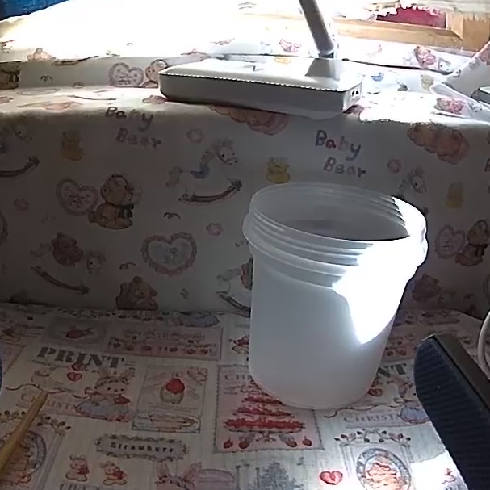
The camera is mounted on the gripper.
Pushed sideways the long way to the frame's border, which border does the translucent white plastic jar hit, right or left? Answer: left
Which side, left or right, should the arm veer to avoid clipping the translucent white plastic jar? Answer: left
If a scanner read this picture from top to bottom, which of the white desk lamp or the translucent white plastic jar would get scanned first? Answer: the white desk lamp
